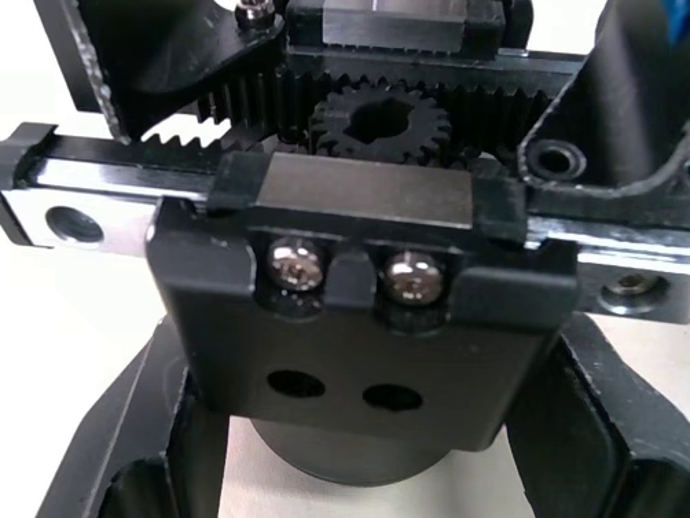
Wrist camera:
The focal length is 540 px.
How far is it from the point at (440, 22) over to the point at (298, 322)? (Unit: mm) Roughly is fine. Number only.
43
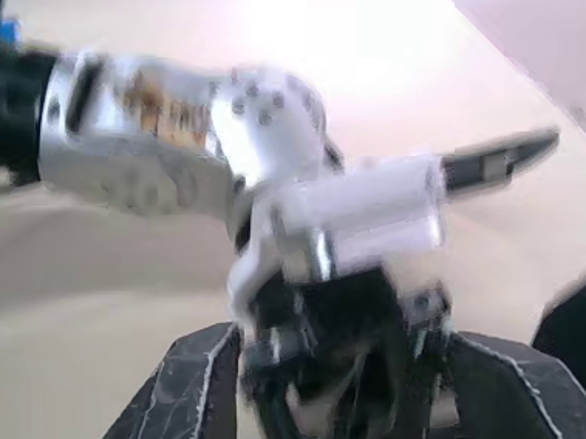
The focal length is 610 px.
How far is it from the point at (11, 262) over to the point at (347, 203)? (Unit: mm) Roughly is fine. Number only.
215
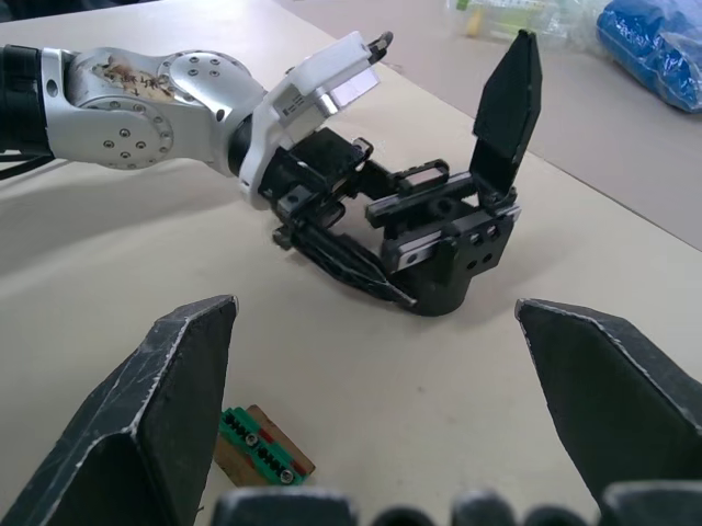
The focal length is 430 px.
How far is it from the point at (245, 121) over to the point at (40, 159)? (Unit: mm) Roughly is fine. Number only.
170
